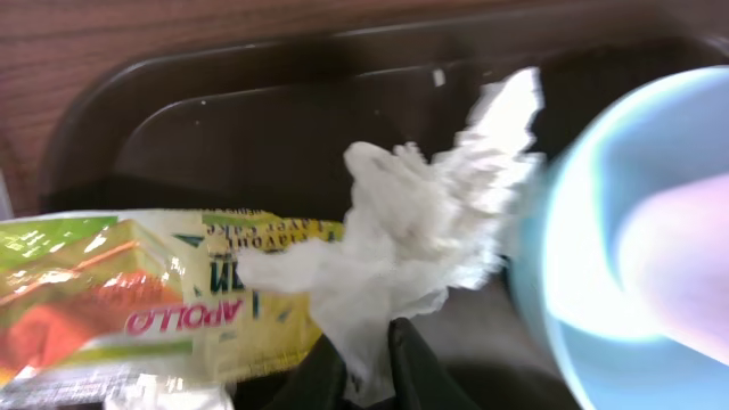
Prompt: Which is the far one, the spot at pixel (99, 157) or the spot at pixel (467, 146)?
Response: The spot at pixel (99, 157).

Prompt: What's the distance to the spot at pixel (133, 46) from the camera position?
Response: About 14.4 centimeters.

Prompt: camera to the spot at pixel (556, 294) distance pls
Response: About 13.9 centimeters.

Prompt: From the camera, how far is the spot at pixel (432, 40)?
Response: About 15.1 centimeters.

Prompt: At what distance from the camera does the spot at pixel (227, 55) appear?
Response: About 14.1 centimeters.

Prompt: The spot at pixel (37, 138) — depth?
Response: About 13.9 centimeters.

